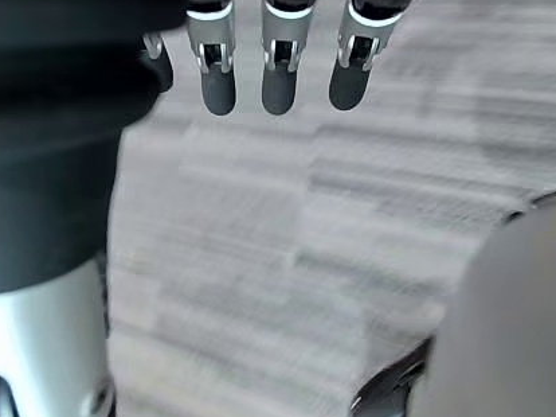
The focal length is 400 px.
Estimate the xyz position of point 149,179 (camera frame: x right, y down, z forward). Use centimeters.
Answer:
(-23.8, -5.4, 73.8)

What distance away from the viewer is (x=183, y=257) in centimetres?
70.5

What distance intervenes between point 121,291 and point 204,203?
0.245 m

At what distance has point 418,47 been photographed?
57.3cm

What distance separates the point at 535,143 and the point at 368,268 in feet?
0.853

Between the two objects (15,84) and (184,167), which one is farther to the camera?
(184,167)

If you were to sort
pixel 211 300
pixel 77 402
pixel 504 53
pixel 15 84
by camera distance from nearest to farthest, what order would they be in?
pixel 15 84 → pixel 77 402 → pixel 504 53 → pixel 211 300

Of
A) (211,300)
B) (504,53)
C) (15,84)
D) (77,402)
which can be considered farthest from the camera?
(211,300)

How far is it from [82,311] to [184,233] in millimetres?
657

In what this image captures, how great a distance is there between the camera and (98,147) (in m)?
0.057

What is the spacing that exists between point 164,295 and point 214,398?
0.633 feet

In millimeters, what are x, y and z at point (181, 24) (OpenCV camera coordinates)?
(-15, -29, 63)

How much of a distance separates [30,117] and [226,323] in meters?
0.655

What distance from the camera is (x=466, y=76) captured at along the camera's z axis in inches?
21.68

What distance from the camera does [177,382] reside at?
69.9 centimetres

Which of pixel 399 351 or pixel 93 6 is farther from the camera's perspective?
pixel 399 351

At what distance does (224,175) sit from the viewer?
68.0 cm

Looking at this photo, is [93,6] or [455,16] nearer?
[93,6]

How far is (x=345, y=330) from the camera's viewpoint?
593mm

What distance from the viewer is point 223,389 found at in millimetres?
664

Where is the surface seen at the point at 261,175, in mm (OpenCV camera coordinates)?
(-28, -53, 653)

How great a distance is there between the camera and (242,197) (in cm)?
66.6
